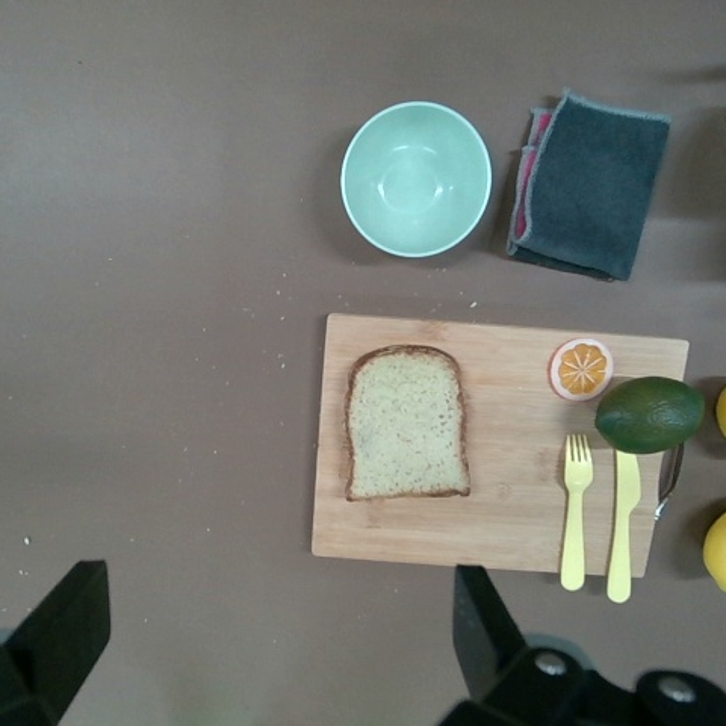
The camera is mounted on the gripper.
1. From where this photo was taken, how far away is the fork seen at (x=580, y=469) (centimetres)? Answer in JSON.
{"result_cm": 53.6}
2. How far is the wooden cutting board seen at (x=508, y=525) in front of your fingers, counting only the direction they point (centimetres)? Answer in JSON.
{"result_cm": 38.2}
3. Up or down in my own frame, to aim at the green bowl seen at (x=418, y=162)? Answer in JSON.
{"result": "up"}
